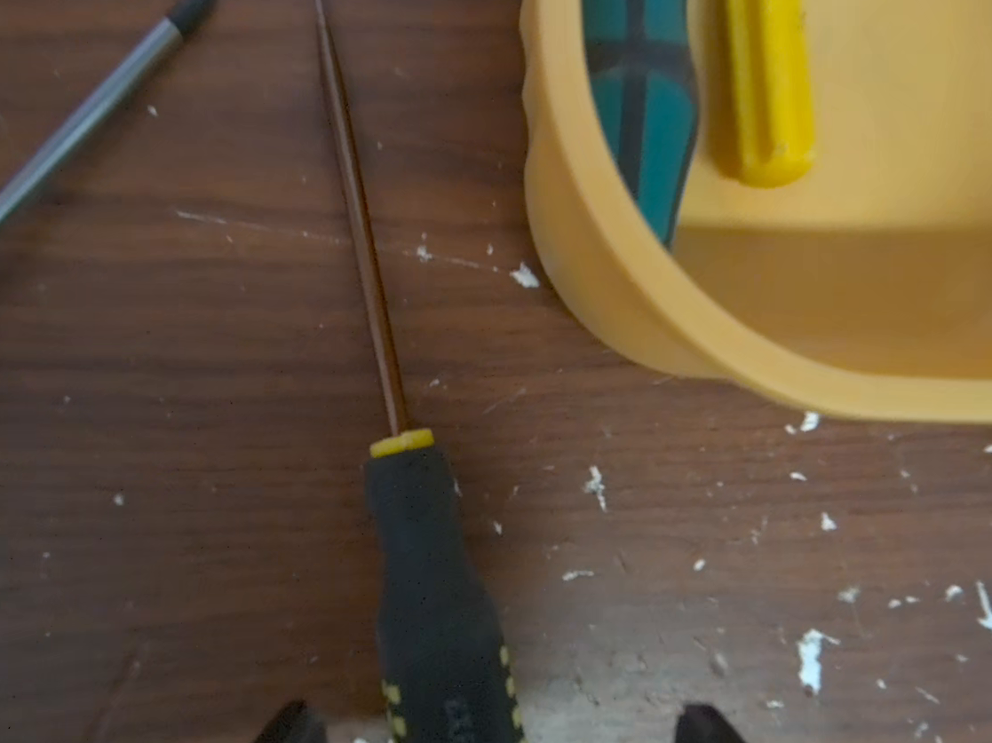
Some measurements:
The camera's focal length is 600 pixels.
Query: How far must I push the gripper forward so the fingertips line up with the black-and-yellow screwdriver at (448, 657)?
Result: Close to 13 millimeters.
